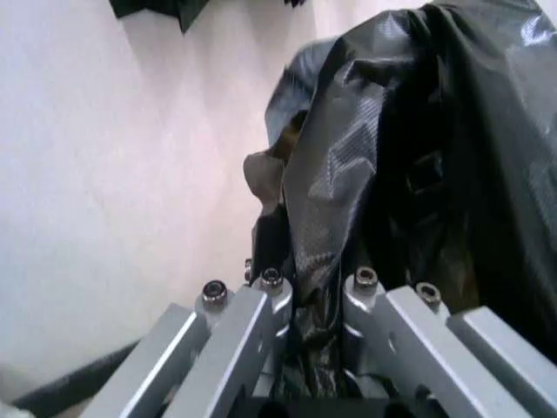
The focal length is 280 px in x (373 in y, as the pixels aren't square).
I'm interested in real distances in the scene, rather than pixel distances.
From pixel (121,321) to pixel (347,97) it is 464 millimeters.
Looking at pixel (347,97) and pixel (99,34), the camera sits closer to pixel (347,97).
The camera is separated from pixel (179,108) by 346 millimeters.
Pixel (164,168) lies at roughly 369 millimeters from the camera.
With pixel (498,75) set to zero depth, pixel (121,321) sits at 342 millimeters.
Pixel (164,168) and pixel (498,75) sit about 352 millimeters from each other.
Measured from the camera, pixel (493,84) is 104 millimeters away.
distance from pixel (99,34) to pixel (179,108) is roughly 96 millimeters
